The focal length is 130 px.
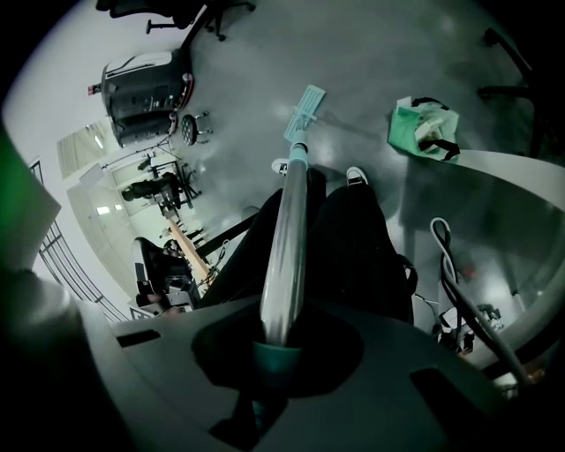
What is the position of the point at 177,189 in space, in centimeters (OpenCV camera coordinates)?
(-168.0, -59.5, 175.5)

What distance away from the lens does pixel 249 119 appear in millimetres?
861

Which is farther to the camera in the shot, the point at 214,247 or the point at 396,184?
the point at 214,247

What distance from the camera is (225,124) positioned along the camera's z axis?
3.342 ft

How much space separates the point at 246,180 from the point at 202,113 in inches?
40.50

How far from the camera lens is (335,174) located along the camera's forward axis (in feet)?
2.40

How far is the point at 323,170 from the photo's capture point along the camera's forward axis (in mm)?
763

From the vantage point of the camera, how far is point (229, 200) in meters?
1.59

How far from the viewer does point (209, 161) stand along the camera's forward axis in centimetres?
146.1

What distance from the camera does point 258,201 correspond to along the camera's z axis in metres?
1.27

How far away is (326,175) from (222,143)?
109.8cm

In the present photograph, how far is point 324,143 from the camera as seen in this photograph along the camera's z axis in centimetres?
67.7

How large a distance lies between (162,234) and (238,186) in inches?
261.57

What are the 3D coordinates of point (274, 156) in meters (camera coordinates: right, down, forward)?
(-0.055, -0.515, 0.912)

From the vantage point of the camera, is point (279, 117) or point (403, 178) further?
point (279, 117)

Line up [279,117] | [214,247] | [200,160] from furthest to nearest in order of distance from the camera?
[200,160], [214,247], [279,117]

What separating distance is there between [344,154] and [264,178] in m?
0.66

